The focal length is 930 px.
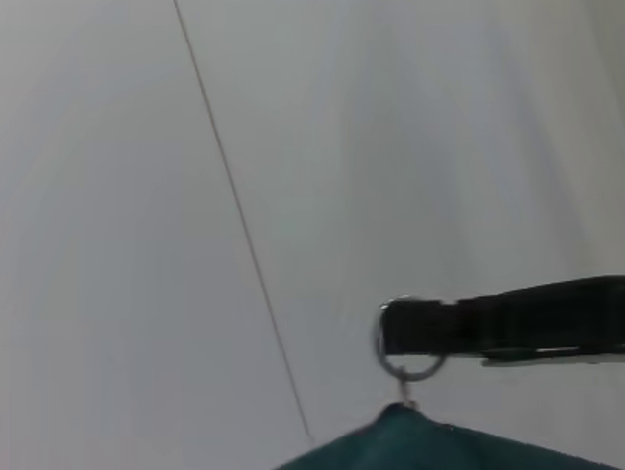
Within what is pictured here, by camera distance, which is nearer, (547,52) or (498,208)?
(498,208)

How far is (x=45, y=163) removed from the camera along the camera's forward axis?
1.861 feet

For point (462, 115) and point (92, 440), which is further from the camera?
point (462, 115)

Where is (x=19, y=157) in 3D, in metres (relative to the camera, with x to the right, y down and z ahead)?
(-0.175, -0.046, 0.553)

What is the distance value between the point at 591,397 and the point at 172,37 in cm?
67.5

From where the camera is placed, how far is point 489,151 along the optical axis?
1.10 metres

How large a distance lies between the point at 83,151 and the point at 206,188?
111 millimetres

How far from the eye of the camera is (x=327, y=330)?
0.74 m

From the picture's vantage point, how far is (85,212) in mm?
581

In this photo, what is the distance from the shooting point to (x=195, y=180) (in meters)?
0.67

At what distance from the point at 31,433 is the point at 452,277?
522mm

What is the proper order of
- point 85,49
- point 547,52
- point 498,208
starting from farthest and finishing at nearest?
point 547,52 → point 498,208 → point 85,49

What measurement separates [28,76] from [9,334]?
0.17 meters

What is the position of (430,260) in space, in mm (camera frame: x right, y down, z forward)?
(114, 24, 908)

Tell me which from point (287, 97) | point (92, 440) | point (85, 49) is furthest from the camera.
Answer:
point (287, 97)

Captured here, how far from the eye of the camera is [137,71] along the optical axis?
66.0 cm

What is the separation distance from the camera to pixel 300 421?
2.235 ft

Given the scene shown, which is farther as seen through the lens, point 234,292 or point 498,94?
point 498,94

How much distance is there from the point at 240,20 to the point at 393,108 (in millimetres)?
224

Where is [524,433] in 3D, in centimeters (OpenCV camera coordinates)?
(20.9, 19.7, 94.5)

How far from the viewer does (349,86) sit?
2.926 feet

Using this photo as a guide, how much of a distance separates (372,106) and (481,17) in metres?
0.37

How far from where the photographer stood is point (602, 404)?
3.662ft
